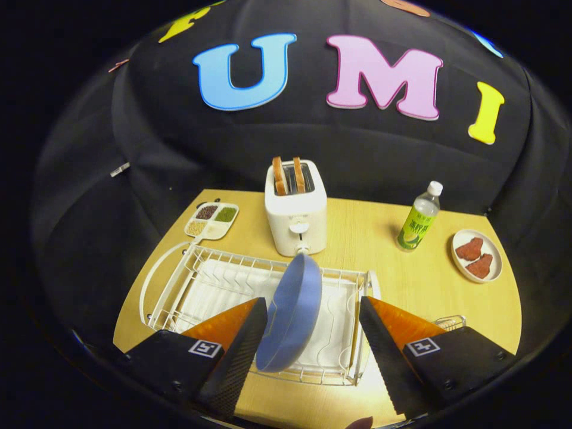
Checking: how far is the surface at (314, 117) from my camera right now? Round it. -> Roughly 50 cm.
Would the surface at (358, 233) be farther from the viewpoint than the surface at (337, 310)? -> Yes
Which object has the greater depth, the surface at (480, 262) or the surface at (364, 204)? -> The surface at (364, 204) is farther.
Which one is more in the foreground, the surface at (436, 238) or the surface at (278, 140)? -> The surface at (436, 238) is closer.
